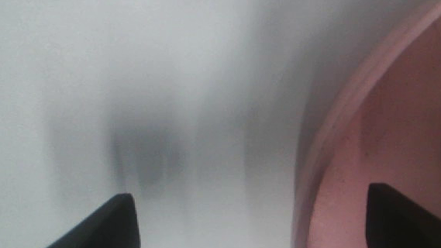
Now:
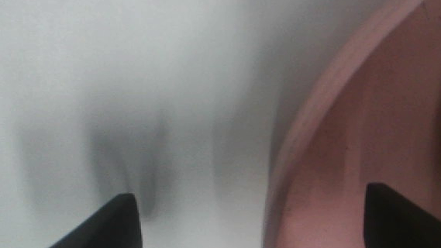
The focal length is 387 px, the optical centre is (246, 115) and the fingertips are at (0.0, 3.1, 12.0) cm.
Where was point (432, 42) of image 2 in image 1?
out of view
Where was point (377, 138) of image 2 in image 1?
[394, 143]
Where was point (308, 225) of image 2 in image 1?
[333, 224]
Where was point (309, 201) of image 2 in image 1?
[333, 203]
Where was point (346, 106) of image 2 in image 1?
[367, 113]
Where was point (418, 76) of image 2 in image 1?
[431, 88]
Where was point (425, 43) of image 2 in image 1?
[437, 59]
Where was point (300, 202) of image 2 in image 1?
[327, 202]
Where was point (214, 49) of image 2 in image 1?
[245, 60]
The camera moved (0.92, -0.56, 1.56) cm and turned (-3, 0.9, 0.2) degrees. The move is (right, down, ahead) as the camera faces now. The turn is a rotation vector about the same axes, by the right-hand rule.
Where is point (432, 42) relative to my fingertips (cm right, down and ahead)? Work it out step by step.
In image 1: out of view, so can't triangulate
Estimated depth ≈ 12.7 cm
Right of the camera = (x − centre x) × depth / focal length = (432 − 246) × 12.7 / 387 = 6.1 cm
Down from the camera = (y − centre y) × depth / focal length = (42 − 115) × 12.7 / 387 = -2.4 cm
From the fingertips = (right, down, depth) − fingertips = (6.1, -2.4, 12.7) − (0.0, 3.1, 12.0) = (6.1, -5.5, 0.7) cm
Between the fingers? no
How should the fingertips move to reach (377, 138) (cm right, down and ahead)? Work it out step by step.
In image 1: (394, 143)
Lens distortion: small
Corrected for the turn = (394, 143) rotated by (3, -0.9, -0.2) degrees = (387, 122)
Shift in y = 122 − 138 = -16 px
Pixels from centre = 122 − 115 = 7 px
Depth = (focal length × move down − pixels from centre × move ahead) / shift = (387 × (-0.56) − 7 × 1.56) / (-16) = (-216.72 − 10.92) / (-16) = -227.64 / (-16) = 14.2 cm
Right of the camera = (x − centre x) × depth / focal length = (377 − 246) × 14.2 / 387 = 4.8 cm
Down from the camera = (y − centre y) × depth / focal length = (138 − 115) × 14.2 / 387 = 0.8 cm
From the fingertips = (right, down, depth) − fingertips = (4.8, 0.8, 14.2) − (0.0, 3.1, 12.0) = (4.8, -2.3, 2.2) cm
Between the fingers? no
